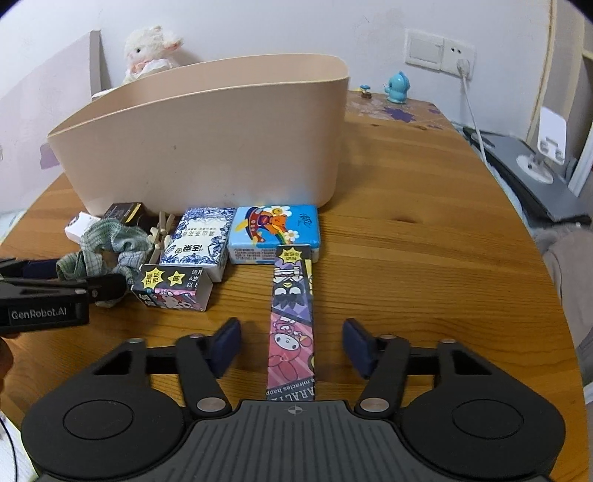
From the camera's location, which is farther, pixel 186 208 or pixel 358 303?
pixel 186 208

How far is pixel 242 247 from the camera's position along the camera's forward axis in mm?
194

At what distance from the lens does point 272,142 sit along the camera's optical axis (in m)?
0.178

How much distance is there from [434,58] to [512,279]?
555 millimetres

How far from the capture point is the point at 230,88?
0.143m

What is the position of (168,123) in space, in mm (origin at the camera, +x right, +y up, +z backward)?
(-88, 94, -160)

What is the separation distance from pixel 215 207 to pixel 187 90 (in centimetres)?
22.8

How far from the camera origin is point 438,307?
17.7cm

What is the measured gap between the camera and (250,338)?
169mm

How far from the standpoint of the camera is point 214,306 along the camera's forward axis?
0.607 ft

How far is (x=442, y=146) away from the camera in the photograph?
353mm

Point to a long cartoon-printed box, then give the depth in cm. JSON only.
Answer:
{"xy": [291, 322], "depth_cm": 14.8}

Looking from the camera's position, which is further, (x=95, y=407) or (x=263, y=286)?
(x=263, y=286)

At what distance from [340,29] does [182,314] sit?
0.626 meters

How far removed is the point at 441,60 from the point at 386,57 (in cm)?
13.4

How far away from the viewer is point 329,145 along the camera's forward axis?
19.0cm

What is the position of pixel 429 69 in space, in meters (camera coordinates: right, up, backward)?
(0.309, 0.441, -0.472)

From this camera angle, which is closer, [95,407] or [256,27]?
[95,407]

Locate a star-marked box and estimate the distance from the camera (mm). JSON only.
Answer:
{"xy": [172, 287], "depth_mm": 166}
